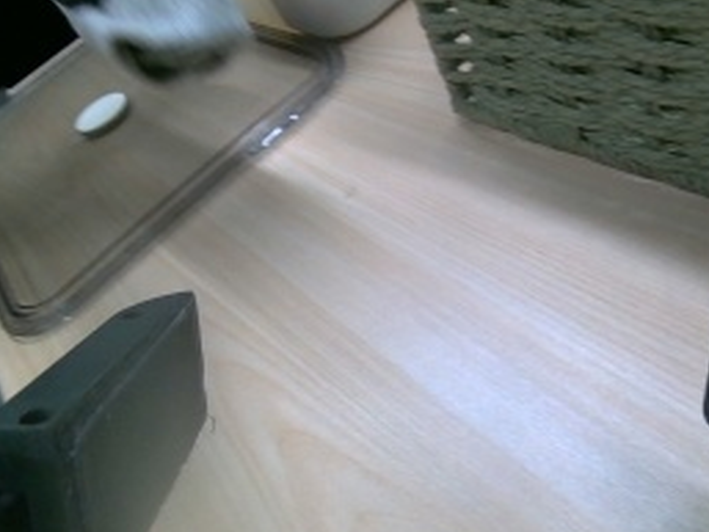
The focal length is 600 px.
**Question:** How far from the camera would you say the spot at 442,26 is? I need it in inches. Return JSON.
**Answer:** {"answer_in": 8.0}

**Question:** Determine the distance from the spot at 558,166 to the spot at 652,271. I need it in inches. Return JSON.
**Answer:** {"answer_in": 2.1}

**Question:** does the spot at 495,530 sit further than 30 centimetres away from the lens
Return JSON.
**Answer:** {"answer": false}

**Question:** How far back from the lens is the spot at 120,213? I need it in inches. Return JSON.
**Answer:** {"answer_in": 11.8}

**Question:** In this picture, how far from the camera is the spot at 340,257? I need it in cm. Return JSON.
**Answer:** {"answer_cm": 21.3}

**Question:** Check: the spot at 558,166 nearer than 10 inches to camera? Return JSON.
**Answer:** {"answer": true}

